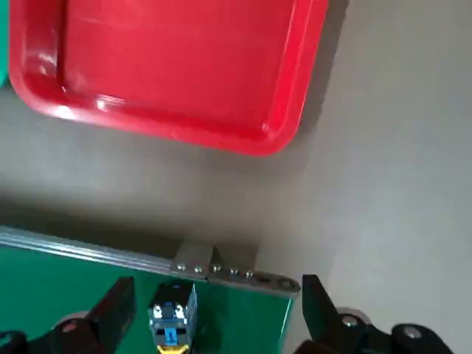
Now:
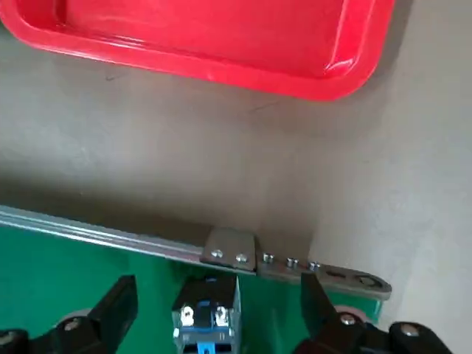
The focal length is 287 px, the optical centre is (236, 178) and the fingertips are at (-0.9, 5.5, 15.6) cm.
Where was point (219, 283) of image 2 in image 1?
[181, 289]
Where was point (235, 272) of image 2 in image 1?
[192, 280]
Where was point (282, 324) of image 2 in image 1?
[226, 316]
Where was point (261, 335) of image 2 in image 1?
[212, 322]
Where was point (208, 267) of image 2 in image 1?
[174, 277]
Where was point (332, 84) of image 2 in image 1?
[263, 145]
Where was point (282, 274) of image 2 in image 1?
[226, 281]
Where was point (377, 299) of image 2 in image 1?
[289, 298]
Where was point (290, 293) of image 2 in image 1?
[230, 295]
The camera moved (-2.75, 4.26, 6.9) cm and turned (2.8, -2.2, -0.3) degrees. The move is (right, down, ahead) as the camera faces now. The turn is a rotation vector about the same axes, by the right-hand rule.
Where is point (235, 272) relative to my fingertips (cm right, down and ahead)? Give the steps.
Same point in image 1: (192, 280)
Lens distortion: small
Corrected for the turn = (192, 280) rotated by (-2.8, 2.2, 0.3) degrees = (202, 295)
Disparity in x = 202 − 235 = -33 px
Pixels from centre = 202 − 236 = -34 px
Depth = (focal length × move right − pixels from centre × move ahead) / disparity = (287 × (-2.75) − (-34) × 6.9) / (-33) = (-789.25 − (-234.6)) / (-33) = -554.65 / (-33) = 16.8 cm
Right of the camera = (x − centre x) × depth / focal length = (235 − 236) × 16.8 / 287 = -0.1 cm
Down from the camera = (y − centre y) × depth / focal length = (272 − 178) × 16.8 / 287 = 5.5 cm
Offset = (right, down, depth) − fingertips = (-0.1, 5.5, 16.8) − (-0.9, 5.5, 15.6) = (0.8, 0.0, 1.2) cm
Between the fingers? maybe
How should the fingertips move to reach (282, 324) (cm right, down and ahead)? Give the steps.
Same point in image 1: (226, 316)
Lens distortion: small
Corrected for the turn = (226, 316) rotated by (-2.8, 2.2, 0.3) degrees = (236, 334)
Disparity in x = 236 − 282 = -46 px
Pixels from centre = 236 − 236 = 0 px
Depth = (focal length × move right − pixels from centre × move ahead) / disparity = (287 × (-2.75) − 0 × 6.9) / (-46) = (-789.25 − 0) / (-46) = -789.25 / (-46) = 17.2 cm
Right of the camera = (x − centre x) × depth / focal length = (282 − 236) × 17.2 / 287 = 2.8 cm
Down from the camera = (y − centre y) × depth / focal length = (324 − 178) × 17.2 / 287 = 8.7 cm
Offset = (right, down, depth) − fingertips = (2.8, 8.7, 17.2) − (-0.9, 5.5, 15.6) = (3.7, 3.2, 1.6) cm
Between the fingers? no
